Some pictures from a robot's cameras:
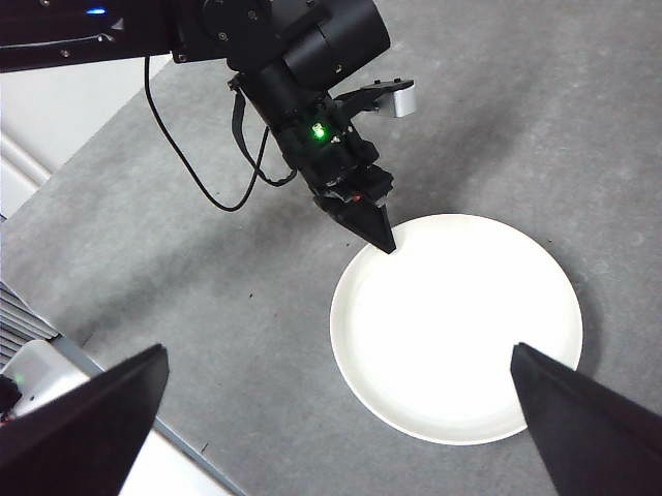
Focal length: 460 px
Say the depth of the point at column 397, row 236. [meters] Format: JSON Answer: {"estimate_m": 0.472}
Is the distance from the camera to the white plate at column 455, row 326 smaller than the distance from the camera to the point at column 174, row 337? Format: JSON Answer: {"estimate": true}
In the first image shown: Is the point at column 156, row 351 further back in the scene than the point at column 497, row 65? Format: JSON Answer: {"estimate": false}
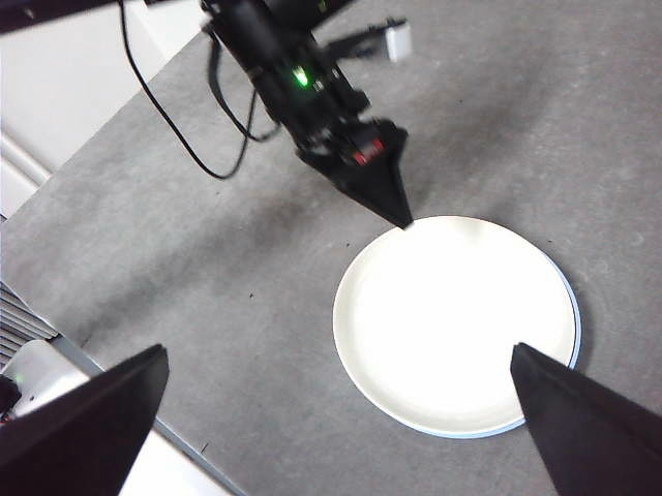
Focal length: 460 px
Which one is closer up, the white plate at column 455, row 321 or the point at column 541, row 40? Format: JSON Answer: {"estimate": "white plate at column 455, row 321"}
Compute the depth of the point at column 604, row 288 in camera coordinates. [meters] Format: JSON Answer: {"estimate_m": 0.404}
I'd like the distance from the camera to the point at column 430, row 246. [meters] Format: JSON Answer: {"estimate_m": 0.461}
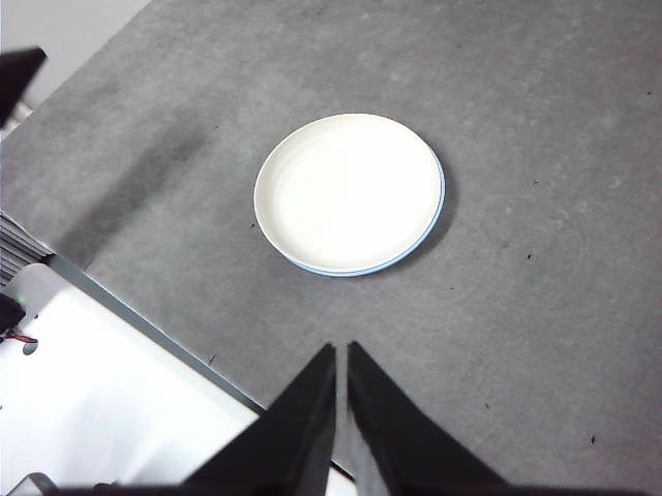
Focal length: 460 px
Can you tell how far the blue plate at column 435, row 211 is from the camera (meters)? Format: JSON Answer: {"estimate_m": 0.467}
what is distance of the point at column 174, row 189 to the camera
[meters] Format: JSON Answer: {"estimate_m": 0.590}
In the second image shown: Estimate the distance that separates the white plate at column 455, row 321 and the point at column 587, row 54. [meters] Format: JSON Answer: {"estimate_m": 0.372}
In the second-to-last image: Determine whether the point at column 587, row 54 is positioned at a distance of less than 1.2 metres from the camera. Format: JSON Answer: {"estimate": true}
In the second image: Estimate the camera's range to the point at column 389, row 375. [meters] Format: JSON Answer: {"estimate_m": 0.415}
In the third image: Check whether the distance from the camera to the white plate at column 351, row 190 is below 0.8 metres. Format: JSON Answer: {"estimate": true}
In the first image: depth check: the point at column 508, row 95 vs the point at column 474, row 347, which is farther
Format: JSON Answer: {"estimate": "point at column 508, row 95"}
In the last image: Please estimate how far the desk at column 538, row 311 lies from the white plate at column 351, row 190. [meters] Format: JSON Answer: {"estimate_m": 0.228}
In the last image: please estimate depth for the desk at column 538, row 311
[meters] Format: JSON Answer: {"estimate_m": 0.419}
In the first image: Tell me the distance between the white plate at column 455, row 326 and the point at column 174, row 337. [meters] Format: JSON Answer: {"estimate_m": 0.300}
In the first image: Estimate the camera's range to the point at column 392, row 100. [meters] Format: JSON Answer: {"estimate_m": 0.363}
